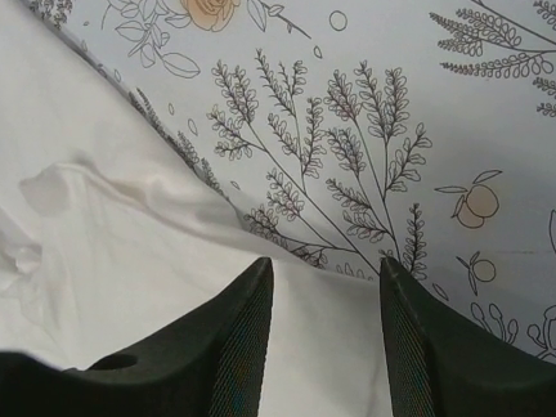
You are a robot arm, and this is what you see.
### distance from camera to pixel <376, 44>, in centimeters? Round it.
It's about 15 cm away.

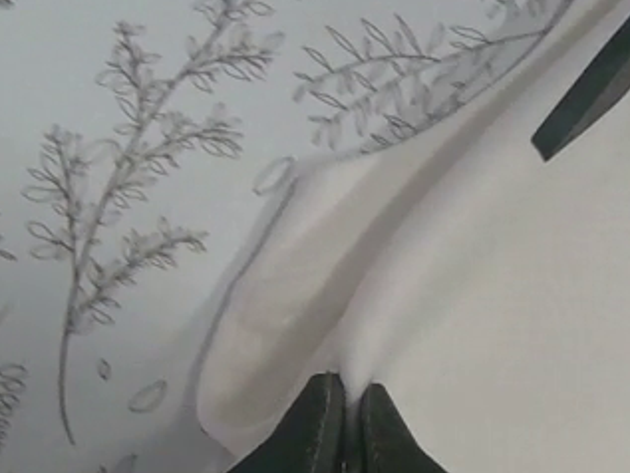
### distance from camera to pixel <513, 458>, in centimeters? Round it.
It's about 19 cm away.

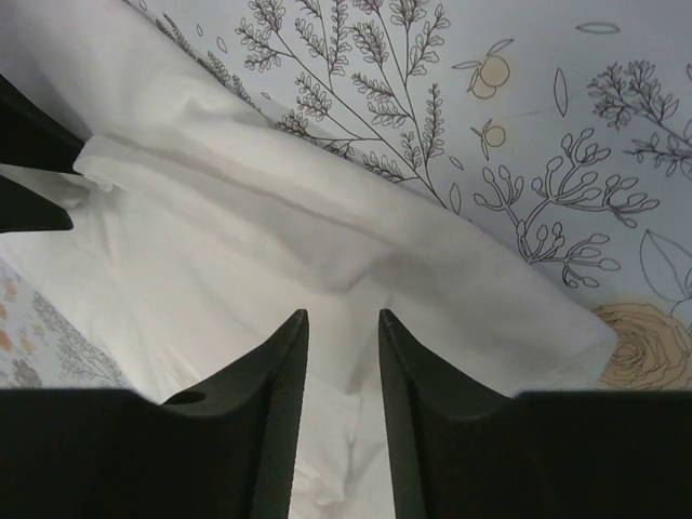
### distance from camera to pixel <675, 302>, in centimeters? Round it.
It's about 14 cm away.

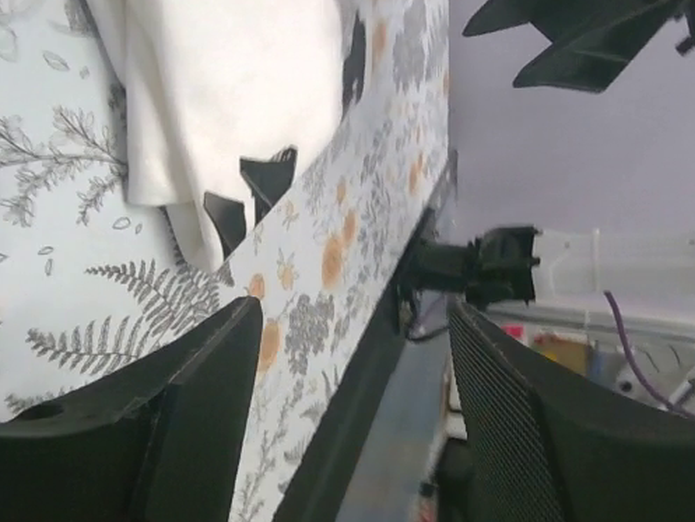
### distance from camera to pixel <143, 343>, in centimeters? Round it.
It's about 22 cm away.

